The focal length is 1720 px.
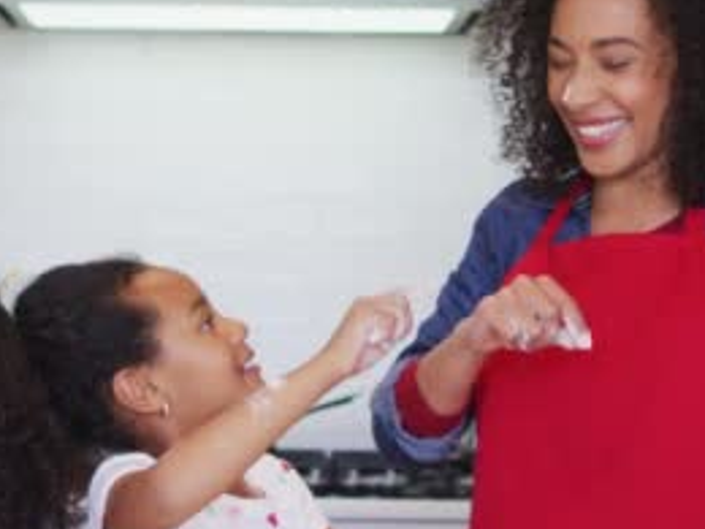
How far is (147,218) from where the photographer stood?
10.3 feet

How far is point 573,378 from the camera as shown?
1628 millimetres

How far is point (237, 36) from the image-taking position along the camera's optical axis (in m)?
3.14

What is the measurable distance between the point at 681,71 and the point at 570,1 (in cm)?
13

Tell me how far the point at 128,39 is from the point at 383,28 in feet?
1.55

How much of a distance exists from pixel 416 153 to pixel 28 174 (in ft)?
2.34

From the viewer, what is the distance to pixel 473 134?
3.15 metres

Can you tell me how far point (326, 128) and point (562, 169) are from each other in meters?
1.40

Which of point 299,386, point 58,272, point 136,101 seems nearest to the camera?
point 299,386

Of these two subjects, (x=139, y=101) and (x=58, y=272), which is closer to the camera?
(x=58, y=272)

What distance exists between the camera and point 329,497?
2.68 m

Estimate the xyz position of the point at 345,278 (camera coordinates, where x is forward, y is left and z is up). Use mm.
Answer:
(3154, 13, -25)

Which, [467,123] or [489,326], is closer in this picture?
[489,326]

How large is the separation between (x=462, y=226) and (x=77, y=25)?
78cm

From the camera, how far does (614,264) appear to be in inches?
65.4

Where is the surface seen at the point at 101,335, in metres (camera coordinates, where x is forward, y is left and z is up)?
(1.60, 0.23, -0.07)

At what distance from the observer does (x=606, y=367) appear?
5.32ft

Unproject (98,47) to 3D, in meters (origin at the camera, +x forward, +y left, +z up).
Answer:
(3.13, 0.46, 0.40)

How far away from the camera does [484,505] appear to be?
1664mm

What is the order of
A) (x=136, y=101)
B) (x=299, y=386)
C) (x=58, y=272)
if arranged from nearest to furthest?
1. (x=299, y=386)
2. (x=58, y=272)
3. (x=136, y=101)

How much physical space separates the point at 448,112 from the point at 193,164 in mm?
477

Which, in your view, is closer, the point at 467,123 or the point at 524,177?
the point at 524,177

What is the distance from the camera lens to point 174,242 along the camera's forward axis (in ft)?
10.4
